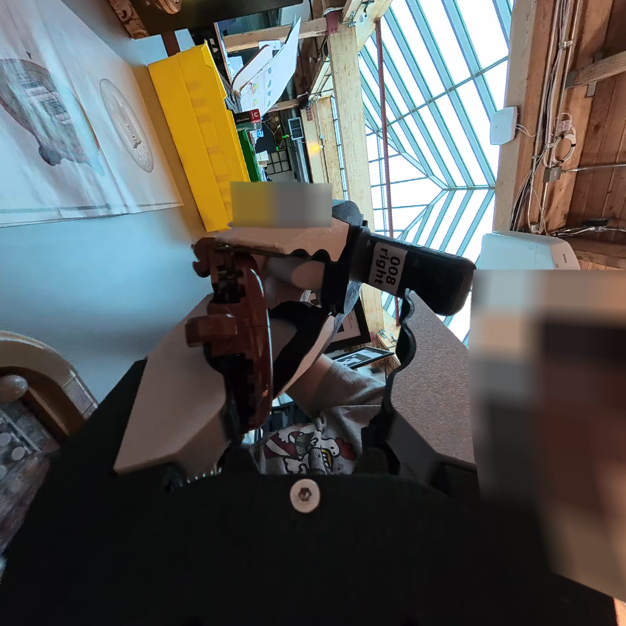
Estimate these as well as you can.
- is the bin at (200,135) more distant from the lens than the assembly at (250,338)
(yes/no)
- Yes.
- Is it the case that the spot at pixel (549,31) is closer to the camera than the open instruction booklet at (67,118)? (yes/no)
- No.
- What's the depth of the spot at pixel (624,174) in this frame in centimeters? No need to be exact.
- 197 centimetres.
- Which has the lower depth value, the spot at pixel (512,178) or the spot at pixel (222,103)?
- The spot at pixel (222,103).
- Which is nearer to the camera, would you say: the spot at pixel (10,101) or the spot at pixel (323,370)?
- The spot at pixel (10,101).
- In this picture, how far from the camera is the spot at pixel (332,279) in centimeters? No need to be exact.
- 20 centimetres.
